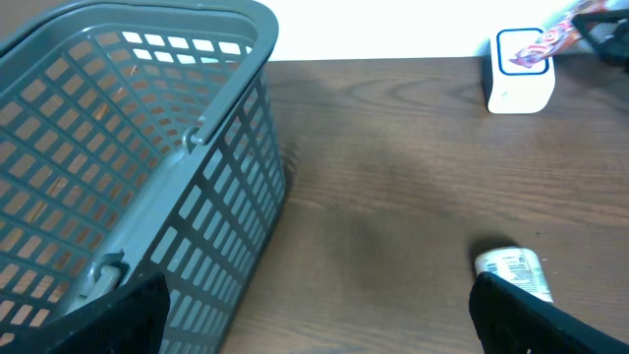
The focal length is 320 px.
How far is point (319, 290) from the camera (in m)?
0.426
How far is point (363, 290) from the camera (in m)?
0.418
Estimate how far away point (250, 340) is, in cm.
40.5
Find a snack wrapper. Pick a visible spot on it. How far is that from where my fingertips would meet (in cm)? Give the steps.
Where the fingertips would meet: pixel (313, 290), depth ≈ 9.5 cm
Snack wrapper: pixel (562, 35), depth ≈ 47.5 cm
Forward = object depth - fingertip depth = 47.5 - 9.5 = 38.0 cm
Right of the fingertips ≈ 37.0 cm
Down from the fingertips ≈ -24.6 cm
Total distance = √(forward² + right² + down²) = √(38.0² + 37.0² + (-24.6)²) = 58.5 cm
